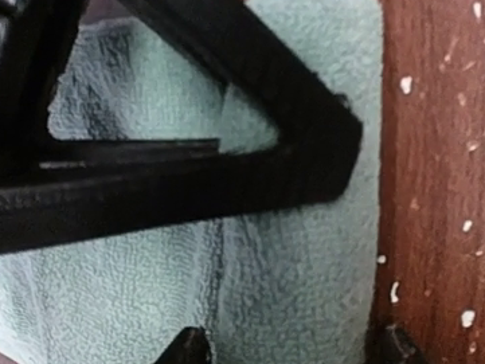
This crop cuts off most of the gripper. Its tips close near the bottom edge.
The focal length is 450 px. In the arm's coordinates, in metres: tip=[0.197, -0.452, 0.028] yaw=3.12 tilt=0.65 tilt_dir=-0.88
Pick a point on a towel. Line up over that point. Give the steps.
Towel: at (277, 285)
Going straight down, the gripper lands at: (291, 351)
Gap right in the picture ≈ -0.001 m
Gap up in the picture ≈ 0.017 m
Picture right, in the arm's axes = (cos(yaw), sin(yaw)) = (cos(3.12), sin(3.12)) = (-1.000, 0.022)
Picture up, in the arm's axes = (-sin(yaw), cos(yaw)) = (-0.022, -1.000)
Move = gap right × picture right + gap up × picture up = -0.001 × (-1.000, 0.022) + 0.017 × (-0.022, -1.000) = (0.001, -0.017) m
New position = tip + move = (0.197, -0.452) + (0.001, -0.017) = (0.198, -0.469) m
Length of the move = √(0.001² + (-0.017)²) = 0.017 m
Already lined up (within 0.02 m)? 0.017 < 0.02, so yes
